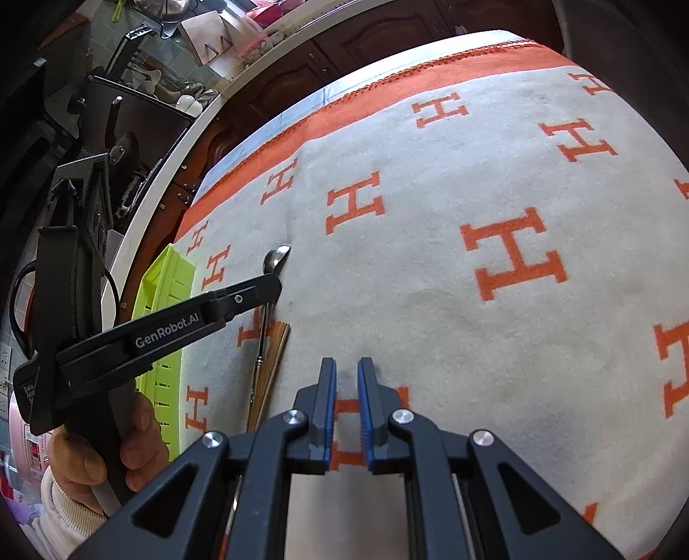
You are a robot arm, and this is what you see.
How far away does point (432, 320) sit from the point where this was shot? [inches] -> 4.7 in
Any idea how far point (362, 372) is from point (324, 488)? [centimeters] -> 7.1 cm
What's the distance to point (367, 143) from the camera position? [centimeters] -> 19.7 cm
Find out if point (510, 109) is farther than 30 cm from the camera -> no
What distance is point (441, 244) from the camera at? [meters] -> 0.130 m
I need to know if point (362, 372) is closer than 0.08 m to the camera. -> no
